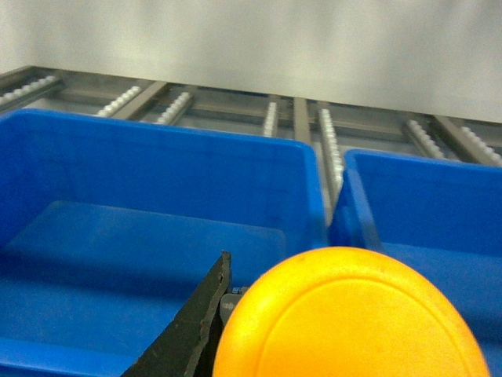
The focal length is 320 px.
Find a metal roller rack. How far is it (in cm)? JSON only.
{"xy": [332, 127], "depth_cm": 93.5}
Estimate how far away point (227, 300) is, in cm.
8.1
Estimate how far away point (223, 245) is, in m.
0.48
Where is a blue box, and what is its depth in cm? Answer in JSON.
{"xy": [121, 211], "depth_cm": 51.5}
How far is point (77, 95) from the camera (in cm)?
105.8
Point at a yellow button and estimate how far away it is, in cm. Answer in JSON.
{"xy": [340, 312], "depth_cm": 6.7}
